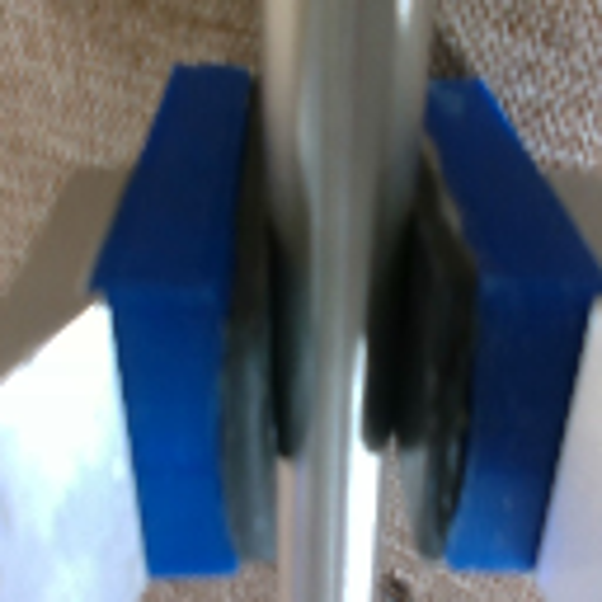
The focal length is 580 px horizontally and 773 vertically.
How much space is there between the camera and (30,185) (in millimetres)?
153

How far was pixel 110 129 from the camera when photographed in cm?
14.2

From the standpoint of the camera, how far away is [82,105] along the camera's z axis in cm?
14.3

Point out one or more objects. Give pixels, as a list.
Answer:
- handle [336,143]

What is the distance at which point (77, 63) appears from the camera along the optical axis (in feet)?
0.459

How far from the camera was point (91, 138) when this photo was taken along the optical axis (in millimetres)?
145

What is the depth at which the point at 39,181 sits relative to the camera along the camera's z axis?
0.499 feet

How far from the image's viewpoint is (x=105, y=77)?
139 millimetres

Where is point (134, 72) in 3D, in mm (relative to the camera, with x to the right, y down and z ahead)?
(-39, -40, 137)

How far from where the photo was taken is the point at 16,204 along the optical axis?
15.6cm
